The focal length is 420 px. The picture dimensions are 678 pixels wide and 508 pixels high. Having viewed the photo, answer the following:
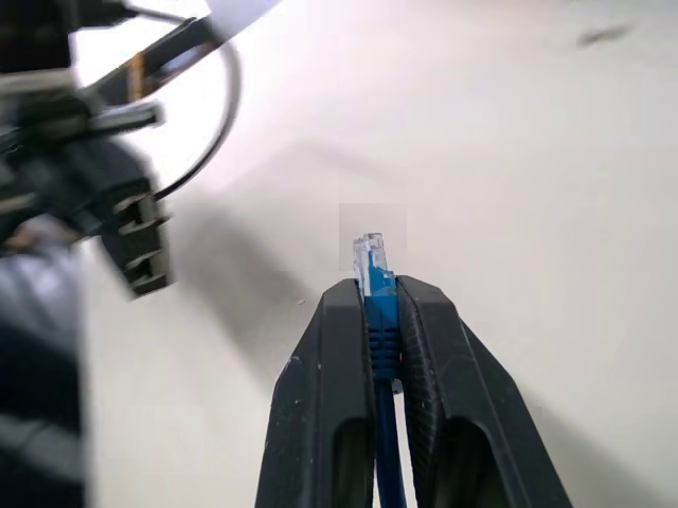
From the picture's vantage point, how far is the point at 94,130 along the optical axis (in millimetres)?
188

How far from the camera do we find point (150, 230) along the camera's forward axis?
16.0 cm

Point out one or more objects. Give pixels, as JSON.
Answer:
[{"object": "blue Ethernet cable", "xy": [378, 307]}]

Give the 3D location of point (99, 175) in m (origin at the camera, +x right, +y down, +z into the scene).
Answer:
(-0.086, -0.029, 0.152)

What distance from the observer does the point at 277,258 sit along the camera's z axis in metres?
0.255

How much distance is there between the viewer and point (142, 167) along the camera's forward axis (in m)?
0.158

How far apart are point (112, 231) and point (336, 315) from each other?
115 mm

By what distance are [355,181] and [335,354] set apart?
0.217 metres

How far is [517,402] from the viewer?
0.063 m

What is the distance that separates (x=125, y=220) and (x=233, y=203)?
160 millimetres

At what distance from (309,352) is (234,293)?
0.619 feet

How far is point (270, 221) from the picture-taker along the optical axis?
281 millimetres

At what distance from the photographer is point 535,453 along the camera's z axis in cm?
5.7

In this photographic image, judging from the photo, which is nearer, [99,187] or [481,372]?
[481,372]

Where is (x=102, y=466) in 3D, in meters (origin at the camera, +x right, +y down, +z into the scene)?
(-0.118, 0.108, 0.211)

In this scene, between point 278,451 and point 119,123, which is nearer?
point 278,451

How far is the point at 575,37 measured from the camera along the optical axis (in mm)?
281

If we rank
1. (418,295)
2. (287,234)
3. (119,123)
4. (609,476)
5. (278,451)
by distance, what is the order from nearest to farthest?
1. (278,451)
2. (418,295)
3. (609,476)
4. (119,123)
5. (287,234)
